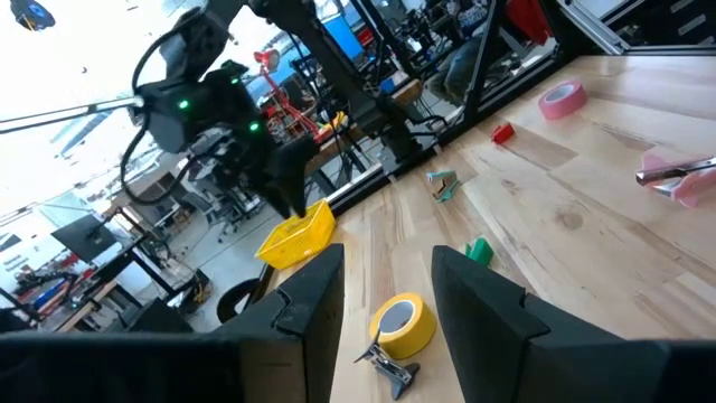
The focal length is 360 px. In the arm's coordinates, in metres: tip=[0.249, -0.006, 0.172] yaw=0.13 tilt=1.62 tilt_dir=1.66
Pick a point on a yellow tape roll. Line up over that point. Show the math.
Yellow tape roll: pixel (402, 322)
Going straight down, the gripper lands: below the image
Gap right in the image ≈ -0.068 m
Gap up in the image ≈ 0.199 m
Image right, in the arm's axes = (cos(yaw), sin(yaw)) = (cos(0.13), sin(0.13)) = (0.992, 0.130)
Image up, in the arm's axes = (-sin(yaw), cos(yaw)) = (-0.130, 0.992)
Move = gap right × image right + gap up × image up = -0.068 × (0.992, 0.130) + 0.199 × (-0.130, 0.992) = (-0.093, 0.189) m
Target = tip + move = (0.249, -0.006) + (-0.093, 0.189) = (0.156, 0.183) m
Distance to move = √((-0.093)² + 0.189²) = 0.211 m
Already lined up (within 0.02 m)? 0.211 ≥ 0.02, so no
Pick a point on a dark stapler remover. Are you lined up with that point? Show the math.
Dark stapler remover: pixel (389, 367)
Going straight down, the gripper lands: below the image
Gap right in the image ≈ -0.094 m
Gap up in the image ≈ 0.171 m
Image right, in the arm's axes = (cos(yaw), sin(yaw)) = (cos(0.13), sin(0.13)) = (0.992, 0.130)
Image up, in the arm's axes = (-sin(yaw), cos(yaw)) = (-0.130, 0.992)
Move = gap right × image right + gap up × image up = -0.094 × (0.992, 0.130) + 0.171 × (-0.130, 0.992) = (-0.115, 0.157) m
Target = tip + move = (0.249, -0.006) + (-0.115, 0.157) = (0.134, 0.151) m
Distance to move = √((-0.115)² + 0.157²) = 0.195 m
Lined up (within 0.02 m)? 0.195 ≥ 0.02, so no
